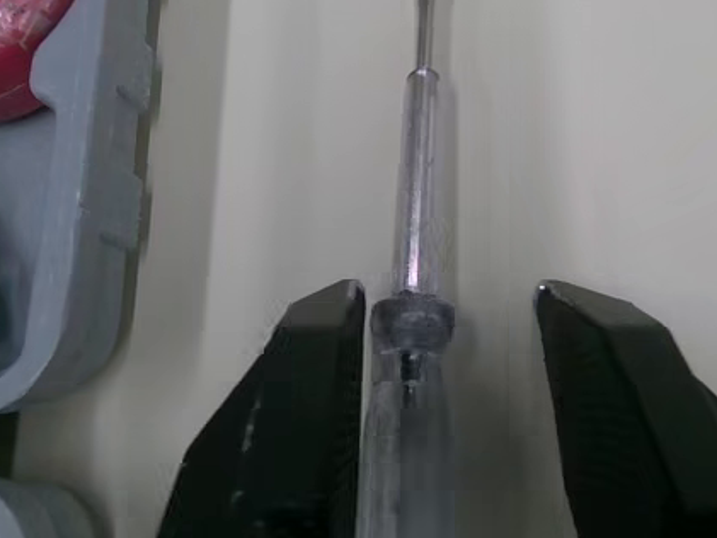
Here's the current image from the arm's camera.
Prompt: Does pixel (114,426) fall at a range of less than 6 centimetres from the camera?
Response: no

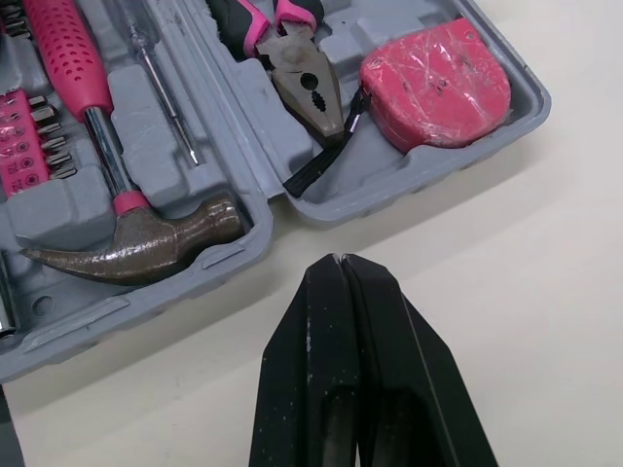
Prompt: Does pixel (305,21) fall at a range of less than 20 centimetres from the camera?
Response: yes

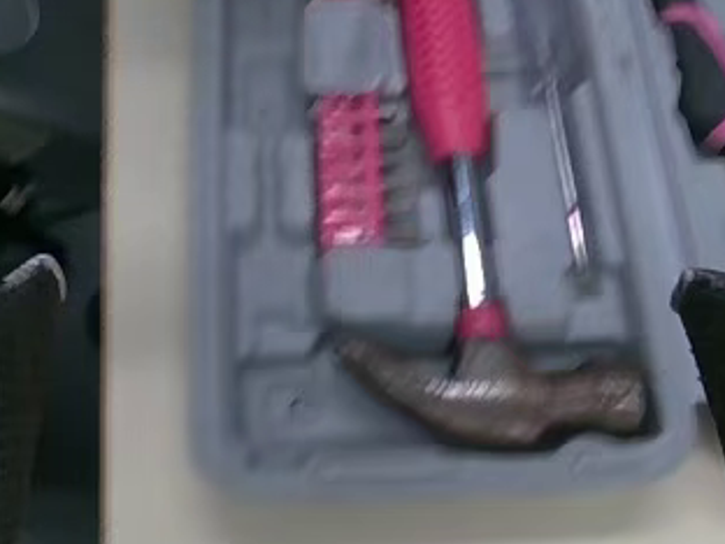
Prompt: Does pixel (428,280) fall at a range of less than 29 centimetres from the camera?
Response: yes

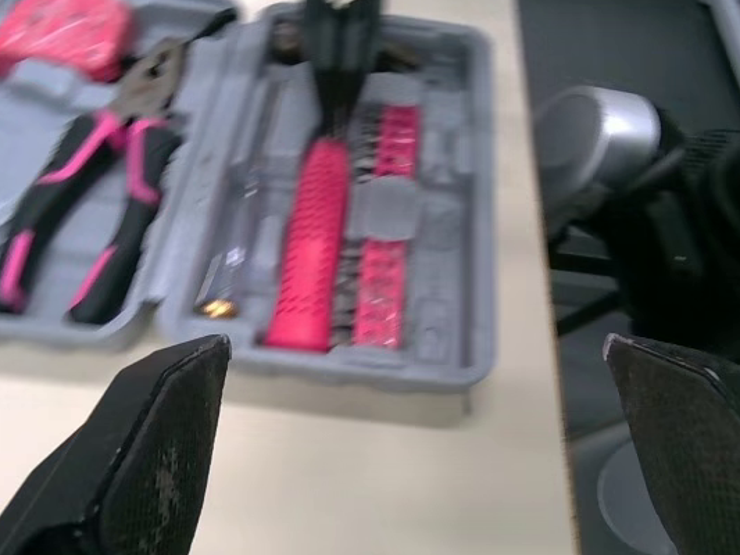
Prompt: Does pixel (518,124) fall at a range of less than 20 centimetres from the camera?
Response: no

